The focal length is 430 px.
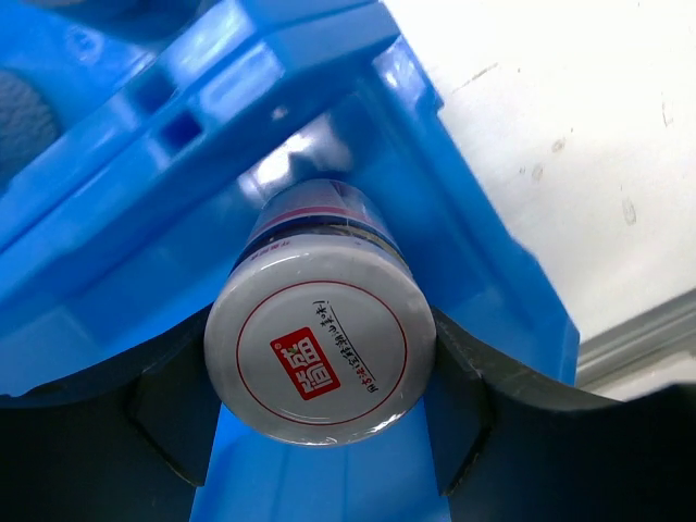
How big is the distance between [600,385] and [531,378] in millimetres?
215

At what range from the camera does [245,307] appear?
103mm

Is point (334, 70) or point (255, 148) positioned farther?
point (255, 148)

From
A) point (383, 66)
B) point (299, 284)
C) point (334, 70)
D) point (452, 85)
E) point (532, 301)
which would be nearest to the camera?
point (299, 284)

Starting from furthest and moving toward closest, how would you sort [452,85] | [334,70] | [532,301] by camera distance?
[452,85], [532,301], [334,70]

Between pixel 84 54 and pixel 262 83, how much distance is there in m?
0.153

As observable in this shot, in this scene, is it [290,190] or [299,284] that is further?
[290,190]

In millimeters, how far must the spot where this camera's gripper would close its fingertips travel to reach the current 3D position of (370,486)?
74

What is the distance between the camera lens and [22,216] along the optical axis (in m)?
0.112

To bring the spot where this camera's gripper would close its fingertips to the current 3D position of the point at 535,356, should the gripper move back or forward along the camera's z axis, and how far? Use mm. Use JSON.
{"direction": "forward", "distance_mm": 21}

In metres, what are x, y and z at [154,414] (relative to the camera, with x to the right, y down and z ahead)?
(-0.029, 0.023, 0.066)

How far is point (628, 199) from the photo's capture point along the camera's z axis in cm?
21.5

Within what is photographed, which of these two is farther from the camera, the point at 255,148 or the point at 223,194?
the point at 223,194

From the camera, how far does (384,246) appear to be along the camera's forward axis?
0.381ft

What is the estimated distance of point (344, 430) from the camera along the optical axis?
0.116 meters

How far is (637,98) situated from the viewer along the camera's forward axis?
0.201 meters

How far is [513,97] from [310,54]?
135 millimetres

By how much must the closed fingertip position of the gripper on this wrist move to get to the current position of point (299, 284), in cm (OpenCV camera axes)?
(-0.4, -1.2, -4.8)

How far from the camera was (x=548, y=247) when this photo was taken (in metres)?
0.224

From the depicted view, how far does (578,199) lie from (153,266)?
0.739 feet

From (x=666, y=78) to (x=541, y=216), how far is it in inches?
3.23

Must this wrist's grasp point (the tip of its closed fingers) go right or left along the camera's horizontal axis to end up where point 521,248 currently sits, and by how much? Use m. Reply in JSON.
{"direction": "right", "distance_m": 0.078}

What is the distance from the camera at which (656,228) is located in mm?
219

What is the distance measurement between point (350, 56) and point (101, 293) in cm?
19.3

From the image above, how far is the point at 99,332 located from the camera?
244 millimetres

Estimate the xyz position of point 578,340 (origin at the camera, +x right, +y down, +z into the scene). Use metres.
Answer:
(0.098, 0.031, 0.174)

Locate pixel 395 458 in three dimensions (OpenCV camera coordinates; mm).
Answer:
(22, 77, 170)
